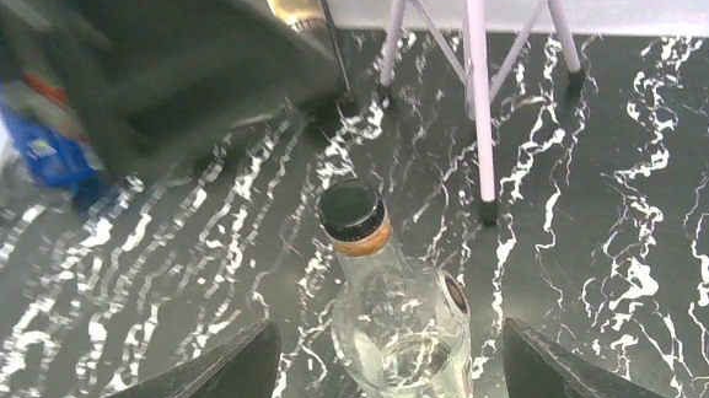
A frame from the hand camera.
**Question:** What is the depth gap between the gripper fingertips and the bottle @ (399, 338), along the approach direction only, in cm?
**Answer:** ~6.6 centimetres.

